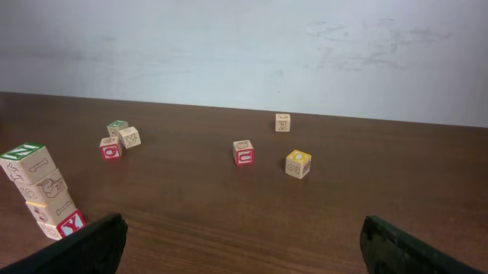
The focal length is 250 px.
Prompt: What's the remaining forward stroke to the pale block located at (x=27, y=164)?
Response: 13.7 cm.

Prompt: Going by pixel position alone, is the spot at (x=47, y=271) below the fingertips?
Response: Yes.

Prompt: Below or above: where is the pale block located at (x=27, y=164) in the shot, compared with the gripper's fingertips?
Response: Above.

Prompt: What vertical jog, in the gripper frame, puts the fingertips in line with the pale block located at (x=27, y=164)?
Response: Down by 5.5 cm.

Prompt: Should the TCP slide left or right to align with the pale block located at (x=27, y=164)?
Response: Left.

